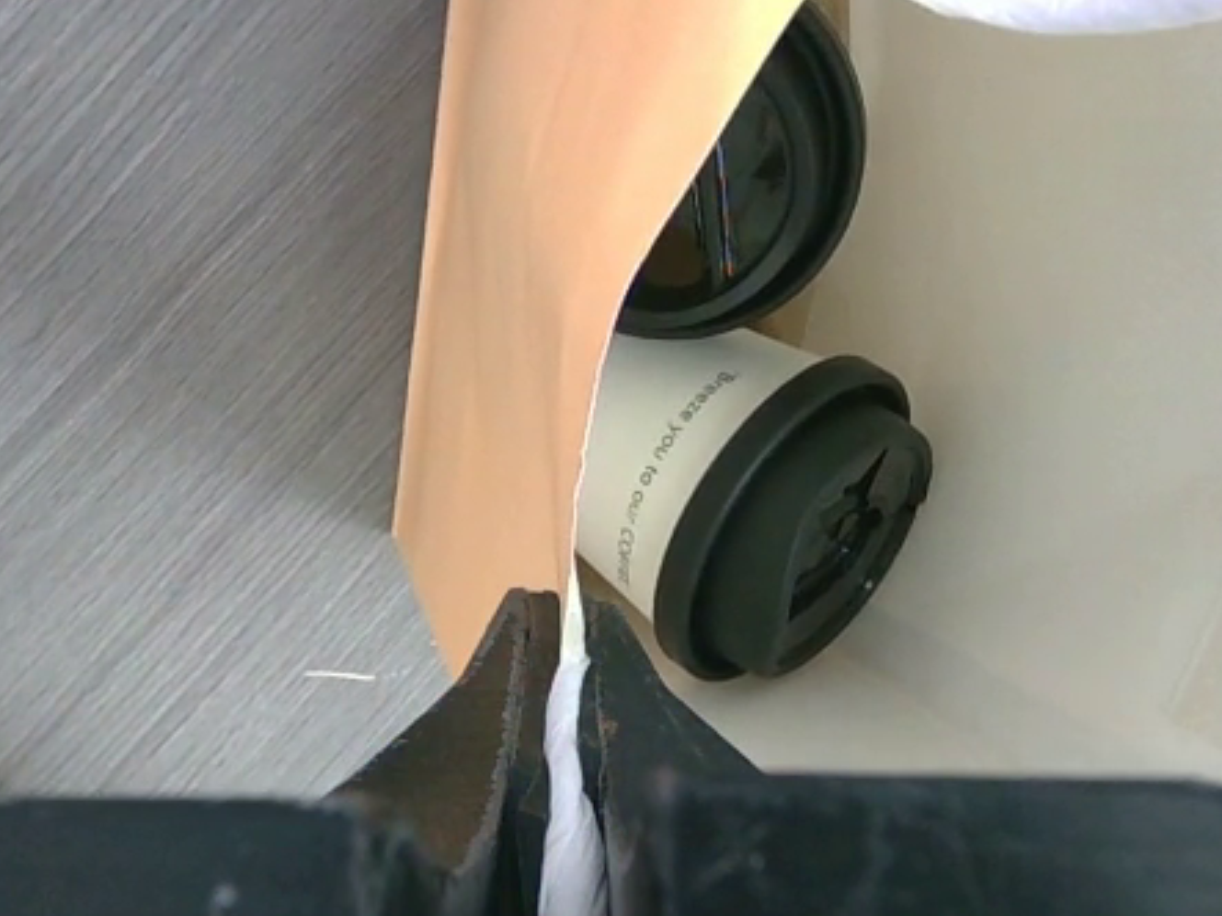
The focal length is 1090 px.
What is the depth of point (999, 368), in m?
0.262
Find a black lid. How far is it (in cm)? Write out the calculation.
Pixel: (795, 520)
Opposite edges: (694, 675), (892, 379)
Size in pixels = sqrt((892 - 694)^2 + (675 - 379)^2) = 356 px
Real size: about 8.4 cm
Distance = focal length * real size / size in pixels = 1090 * 8.4 / 356 = 25.7 cm
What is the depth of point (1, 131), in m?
0.314
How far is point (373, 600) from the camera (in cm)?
37.9
